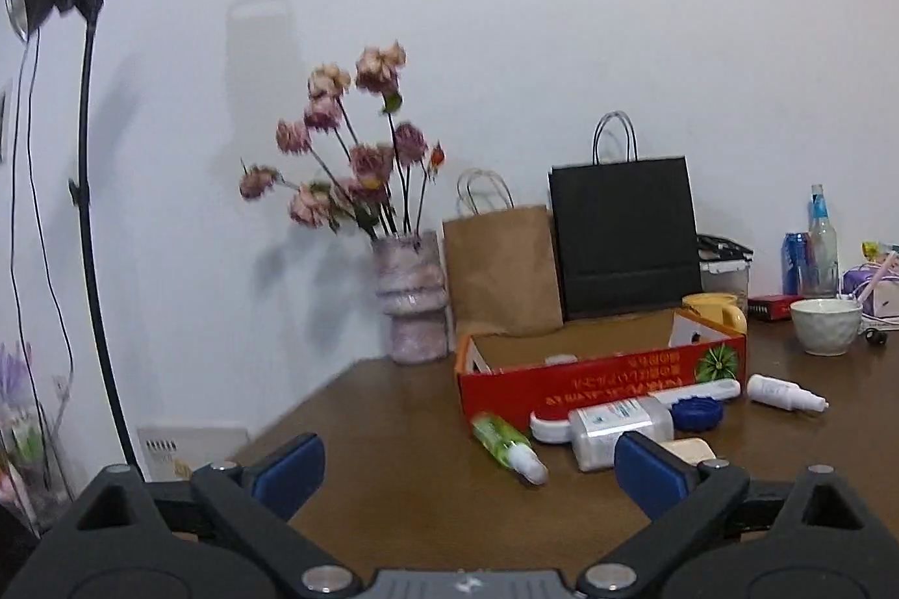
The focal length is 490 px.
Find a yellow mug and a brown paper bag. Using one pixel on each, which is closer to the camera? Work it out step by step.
Yellow mug: pixel (720, 308), depth ≈ 67.6 cm
Brown paper bag: pixel (500, 264), depth ≈ 88.8 cm
Depths: 67.6 < 88.8
Closer: yellow mug
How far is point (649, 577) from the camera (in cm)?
6.0
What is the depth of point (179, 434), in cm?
110.3
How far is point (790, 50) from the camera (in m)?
0.796
